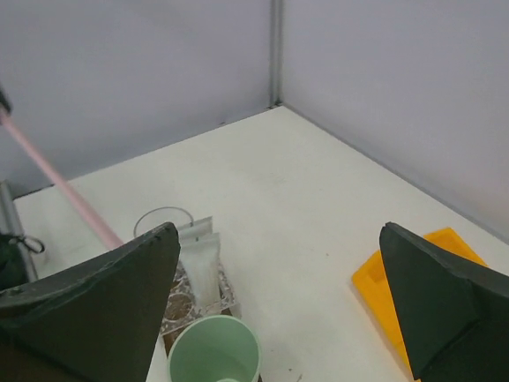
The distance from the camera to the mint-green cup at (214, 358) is 387 millimeters.
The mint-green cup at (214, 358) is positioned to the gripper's left.
